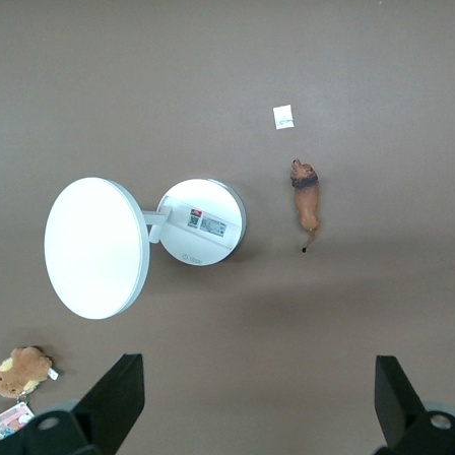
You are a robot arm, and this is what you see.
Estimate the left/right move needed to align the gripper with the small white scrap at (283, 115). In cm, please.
Right 0.7 cm.
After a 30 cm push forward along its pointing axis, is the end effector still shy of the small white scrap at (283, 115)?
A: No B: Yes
B
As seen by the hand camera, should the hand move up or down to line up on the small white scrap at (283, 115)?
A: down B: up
B
